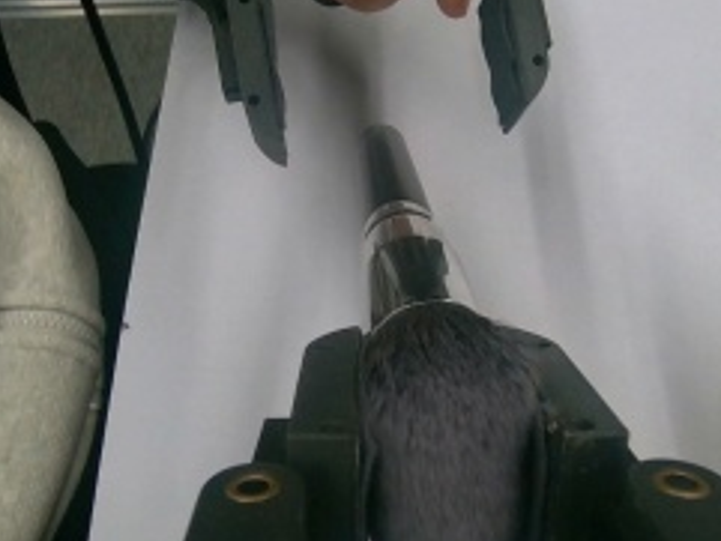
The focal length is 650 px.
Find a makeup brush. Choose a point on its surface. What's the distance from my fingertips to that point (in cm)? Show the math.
Where the fingertips would meet: pixel (421, 378), depth ≈ 11.2 cm
Makeup brush: pixel (447, 378), depth ≈ 8.0 cm
Ahead = object depth − fingertip depth = 8.0 − 11.2 = -3.2 cm
Right of the fingertips ≈ 0.1 cm
Down from the fingertips ≈ -0.2 cm
Total distance = √(ahead² + right² + down²) = √((-3.2)² + 0.1² + (-0.2)²) = 3.2 cm
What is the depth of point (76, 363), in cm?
29.2
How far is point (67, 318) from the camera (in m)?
0.295
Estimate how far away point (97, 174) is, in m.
0.439
